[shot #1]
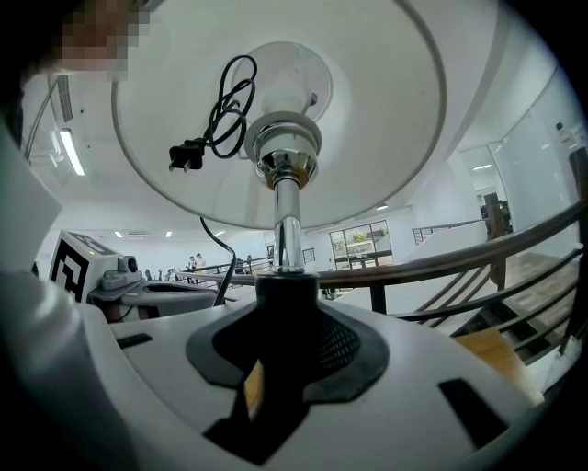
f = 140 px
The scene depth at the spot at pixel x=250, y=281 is 37 inches.
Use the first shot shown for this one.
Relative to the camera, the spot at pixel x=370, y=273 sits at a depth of 20 inches.
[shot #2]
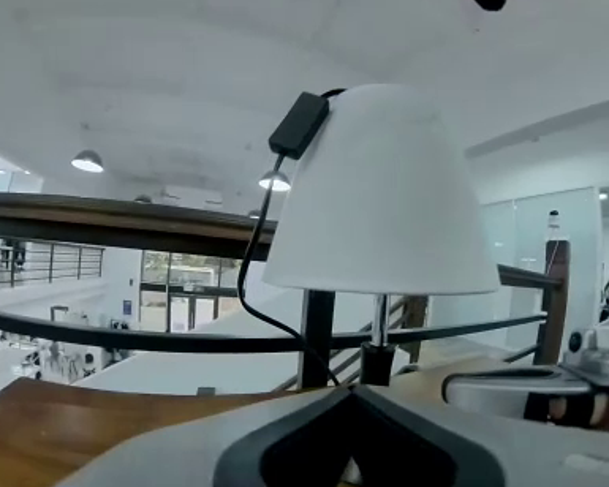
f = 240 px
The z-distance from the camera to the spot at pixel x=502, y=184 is 115 inches.
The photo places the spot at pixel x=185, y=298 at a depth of 288 inches.
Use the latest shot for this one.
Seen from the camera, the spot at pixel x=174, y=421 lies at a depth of 11 inches.
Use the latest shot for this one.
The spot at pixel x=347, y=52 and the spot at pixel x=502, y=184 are 117 inches apart.
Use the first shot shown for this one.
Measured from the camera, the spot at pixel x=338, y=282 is 22 inches away.
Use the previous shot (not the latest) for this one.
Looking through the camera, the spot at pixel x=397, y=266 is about 18 inches away.
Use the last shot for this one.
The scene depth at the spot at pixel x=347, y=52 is 104 inches.
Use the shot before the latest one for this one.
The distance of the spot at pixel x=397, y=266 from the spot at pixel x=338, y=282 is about 10 inches.
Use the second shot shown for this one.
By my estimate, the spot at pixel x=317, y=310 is 19 inches from the camera.
